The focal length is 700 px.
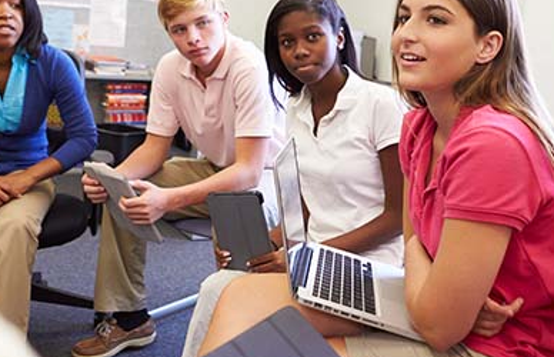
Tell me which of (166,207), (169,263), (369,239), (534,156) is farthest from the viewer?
(169,263)

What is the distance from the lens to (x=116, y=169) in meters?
2.23

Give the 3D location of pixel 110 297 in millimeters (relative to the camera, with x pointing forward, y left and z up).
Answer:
(2312, 549, -392)

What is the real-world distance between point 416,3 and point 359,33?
3.43 meters

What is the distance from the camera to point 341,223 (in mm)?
1824

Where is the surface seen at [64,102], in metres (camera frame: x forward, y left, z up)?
(2.29, 0.71, 0.25)

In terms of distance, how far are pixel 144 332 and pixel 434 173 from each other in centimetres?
143

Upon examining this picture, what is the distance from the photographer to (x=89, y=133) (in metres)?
2.30

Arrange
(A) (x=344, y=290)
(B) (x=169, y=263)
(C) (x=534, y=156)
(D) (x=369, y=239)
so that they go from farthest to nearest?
1. (B) (x=169, y=263)
2. (D) (x=369, y=239)
3. (A) (x=344, y=290)
4. (C) (x=534, y=156)

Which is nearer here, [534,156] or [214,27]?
[534,156]

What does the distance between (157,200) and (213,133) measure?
1.12 ft

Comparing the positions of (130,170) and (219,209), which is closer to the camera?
(219,209)

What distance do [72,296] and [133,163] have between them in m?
0.53

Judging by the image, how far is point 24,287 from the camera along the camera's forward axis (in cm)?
202

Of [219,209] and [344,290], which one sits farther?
[219,209]

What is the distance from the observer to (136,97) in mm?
4659

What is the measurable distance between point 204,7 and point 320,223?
0.79 meters

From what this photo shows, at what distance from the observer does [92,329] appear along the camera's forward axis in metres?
2.47

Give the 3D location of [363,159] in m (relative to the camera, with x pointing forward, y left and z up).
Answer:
(1.81, -0.22, 0.05)

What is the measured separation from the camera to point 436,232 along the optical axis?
1263 millimetres

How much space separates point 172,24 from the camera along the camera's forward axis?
85.9 inches

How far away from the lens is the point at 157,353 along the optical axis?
2.33 metres

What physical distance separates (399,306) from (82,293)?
179 cm
